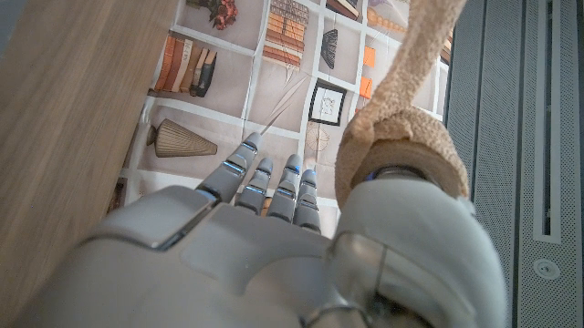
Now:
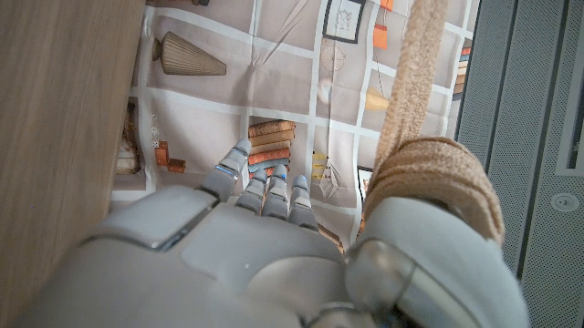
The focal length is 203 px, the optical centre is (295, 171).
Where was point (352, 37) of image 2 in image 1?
[335, 120]
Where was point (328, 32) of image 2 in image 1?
[314, 116]
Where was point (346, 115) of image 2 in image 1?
[328, 190]
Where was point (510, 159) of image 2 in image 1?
[491, 220]
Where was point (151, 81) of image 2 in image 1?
[143, 163]
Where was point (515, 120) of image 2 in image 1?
[491, 182]
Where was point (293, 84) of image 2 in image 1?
[279, 163]
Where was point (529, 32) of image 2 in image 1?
[494, 105]
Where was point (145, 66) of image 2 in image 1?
[138, 150]
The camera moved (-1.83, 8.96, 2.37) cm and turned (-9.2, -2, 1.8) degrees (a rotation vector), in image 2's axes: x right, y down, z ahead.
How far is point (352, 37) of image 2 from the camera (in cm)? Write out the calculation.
In image 1: (335, 120)
Lens distortion: small, but non-square pixels can throw off triangulation
Estimated depth ≈ 51.9 cm
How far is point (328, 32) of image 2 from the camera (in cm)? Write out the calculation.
In image 1: (314, 116)
Lens distortion: small, but non-square pixels can throw off triangulation
Estimated depth ≈ 50.3 cm
